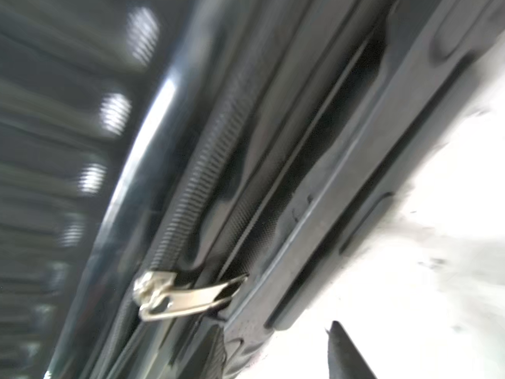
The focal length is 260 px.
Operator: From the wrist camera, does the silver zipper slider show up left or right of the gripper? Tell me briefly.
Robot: Left.
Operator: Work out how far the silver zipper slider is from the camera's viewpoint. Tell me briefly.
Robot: 9.8 centimeters, roughly.
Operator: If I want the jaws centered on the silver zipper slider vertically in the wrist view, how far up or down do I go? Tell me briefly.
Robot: Should be 1.0 centimeters up.
